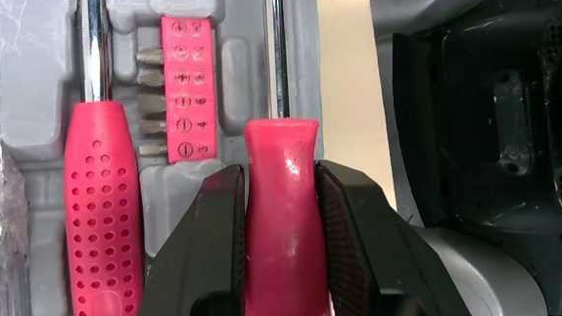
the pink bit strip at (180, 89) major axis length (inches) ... 1.8
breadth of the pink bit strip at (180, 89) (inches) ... 0.6
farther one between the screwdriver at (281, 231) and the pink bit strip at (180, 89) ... pink bit strip
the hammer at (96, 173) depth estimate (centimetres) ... 11.3
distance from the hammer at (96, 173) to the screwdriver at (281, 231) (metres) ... 0.061
